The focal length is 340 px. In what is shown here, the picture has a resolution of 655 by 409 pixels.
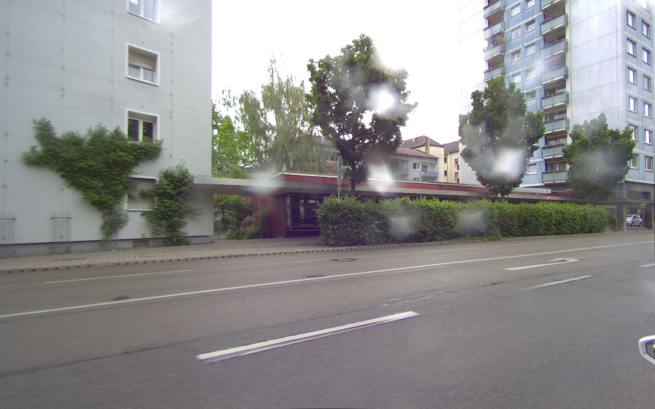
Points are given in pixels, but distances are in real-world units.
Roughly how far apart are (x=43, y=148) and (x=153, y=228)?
191 inches

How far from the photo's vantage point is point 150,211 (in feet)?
49.2

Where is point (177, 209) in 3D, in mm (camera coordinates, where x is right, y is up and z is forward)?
(-7041, -127, 15482)

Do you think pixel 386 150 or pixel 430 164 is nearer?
pixel 386 150

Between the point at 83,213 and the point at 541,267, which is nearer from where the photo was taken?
the point at 541,267

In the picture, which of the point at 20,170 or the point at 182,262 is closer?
the point at 182,262

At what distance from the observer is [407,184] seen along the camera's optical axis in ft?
81.5

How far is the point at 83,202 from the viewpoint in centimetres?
1336

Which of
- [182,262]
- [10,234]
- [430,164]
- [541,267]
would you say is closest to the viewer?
[541,267]

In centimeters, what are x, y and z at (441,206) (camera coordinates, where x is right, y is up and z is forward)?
(641, 5, 1934)

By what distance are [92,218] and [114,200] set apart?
3.29 feet

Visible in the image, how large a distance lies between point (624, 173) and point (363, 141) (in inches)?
1206

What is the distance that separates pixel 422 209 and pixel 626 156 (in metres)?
29.4

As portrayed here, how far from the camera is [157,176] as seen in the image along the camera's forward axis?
49.9 feet

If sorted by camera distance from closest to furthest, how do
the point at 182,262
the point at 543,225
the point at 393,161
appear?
1. the point at 182,262
2. the point at 543,225
3. the point at 393,161

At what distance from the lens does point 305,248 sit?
14.2 metres

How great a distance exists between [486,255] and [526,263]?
1.74 meters

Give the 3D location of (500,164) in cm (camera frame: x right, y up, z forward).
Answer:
(1270, 304, 2493)

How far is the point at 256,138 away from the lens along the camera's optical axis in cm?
3891

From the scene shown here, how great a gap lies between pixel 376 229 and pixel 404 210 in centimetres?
208

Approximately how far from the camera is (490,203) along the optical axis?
71.2 ft

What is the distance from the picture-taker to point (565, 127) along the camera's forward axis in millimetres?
36436

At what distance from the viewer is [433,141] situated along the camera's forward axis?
71326 mm
